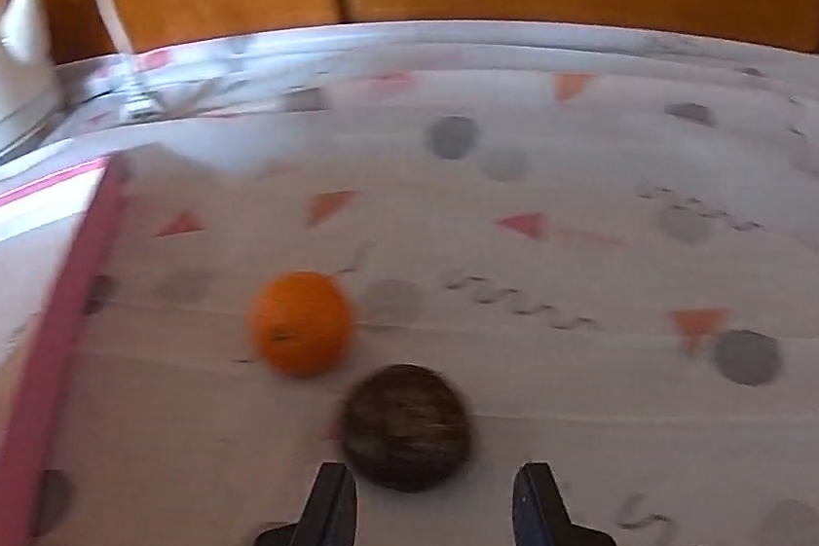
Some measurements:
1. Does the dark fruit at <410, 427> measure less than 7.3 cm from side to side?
Yes.
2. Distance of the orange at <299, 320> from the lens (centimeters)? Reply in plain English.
The orange at <299, 320> is at a depth of 20.7 cm.
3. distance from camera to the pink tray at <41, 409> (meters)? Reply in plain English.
The camera is separated from the pink tray at <41, 409> by 0.198 m.
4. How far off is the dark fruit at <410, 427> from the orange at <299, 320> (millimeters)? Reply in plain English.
Between the orange at <299, 320> and the dark fruit at <410, 427>, the distance is 57 mm.
